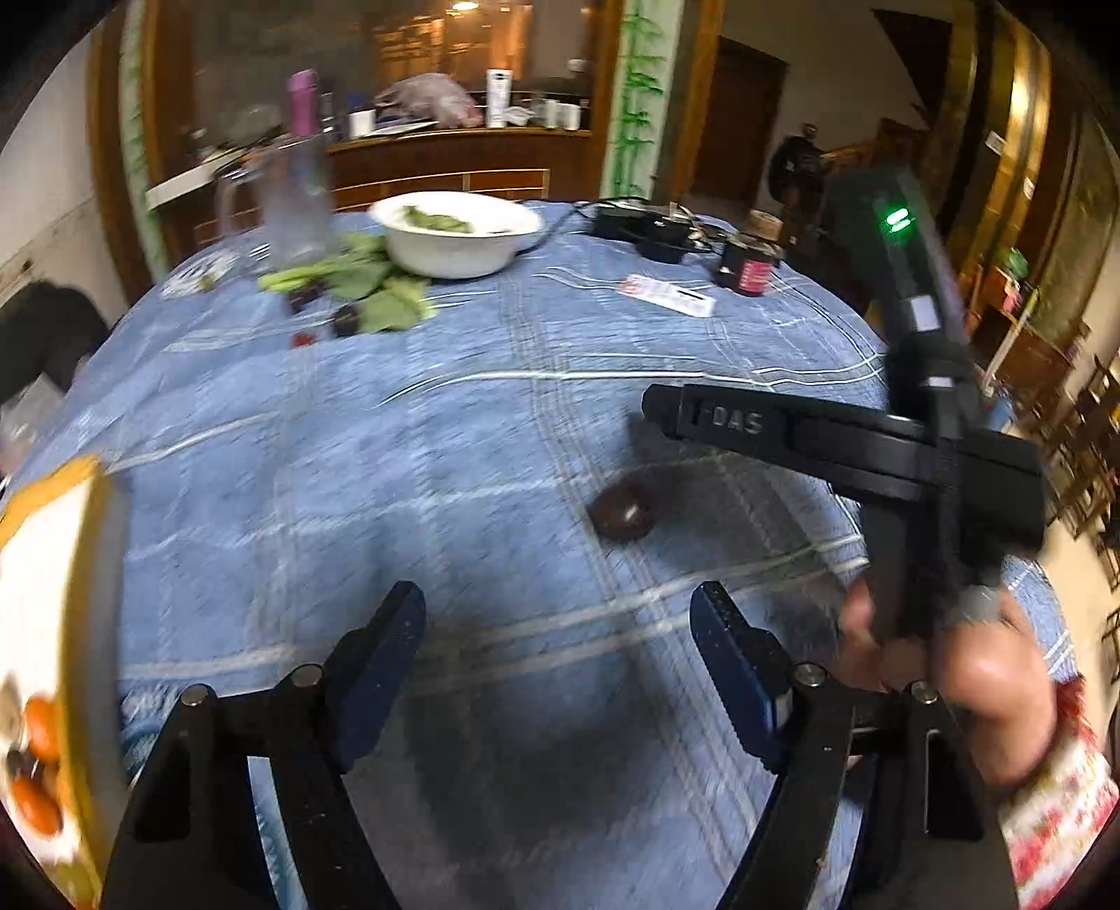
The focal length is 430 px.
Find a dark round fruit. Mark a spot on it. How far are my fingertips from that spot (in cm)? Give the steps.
Where the fingertips would meet: pixel (557, 583), depth ≈ 13.1 cm
Dark round fruit: pixel (621, 513), depth ≈ 17.8 cm
Ahead = object depth − fingertip depth = 17.8 − 13.1 = 4.7 cm
Right of the fingertips ≈ 2.7 cm
Down from the fingertips ≈ -1.7 cm
Distance = √(ahead² + right² + down²) = √(4.7² + 2.7² + (-1.7)²) = 5.7 cm
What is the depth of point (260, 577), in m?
0.154
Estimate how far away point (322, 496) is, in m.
0.182
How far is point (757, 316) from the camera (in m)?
0.353
